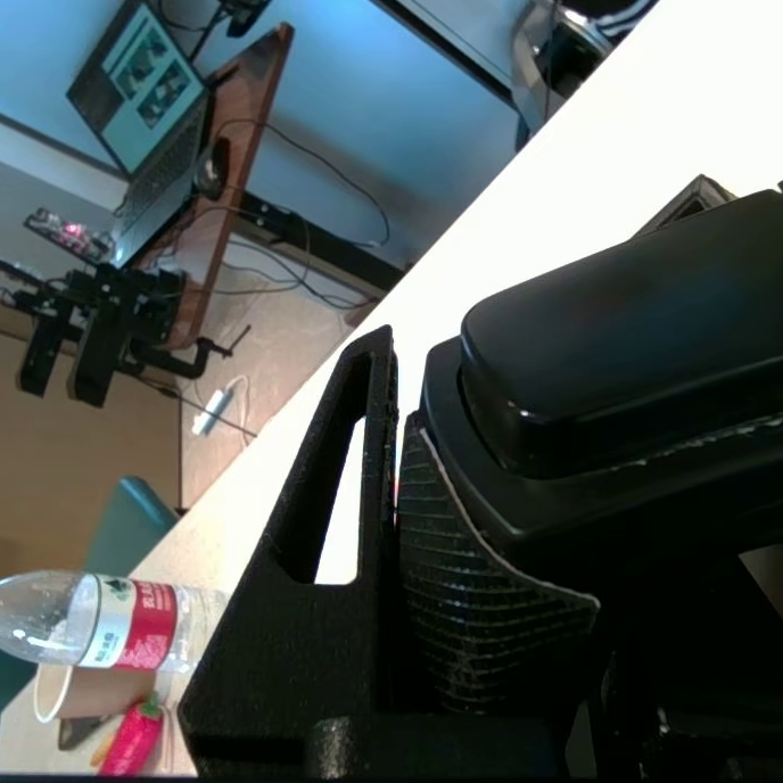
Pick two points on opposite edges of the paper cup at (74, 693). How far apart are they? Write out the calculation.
Physical span ≈ 10.0 cm
Opposite edges: (33, 693), (148, 693)
Span in pixels = 148 − 33 = 115 px
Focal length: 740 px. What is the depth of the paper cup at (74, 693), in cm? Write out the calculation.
Distance = focal length × physical span / span in pixels = 740 × 10.0 / 115 = 64.3 cm
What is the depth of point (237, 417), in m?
2.678
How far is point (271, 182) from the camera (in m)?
1.697
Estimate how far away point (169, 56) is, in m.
1.240
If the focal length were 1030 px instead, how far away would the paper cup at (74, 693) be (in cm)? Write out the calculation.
Distance = focal length × physical span / span in pixels = 1030 × 10.0 / 115 = 89.6 cm
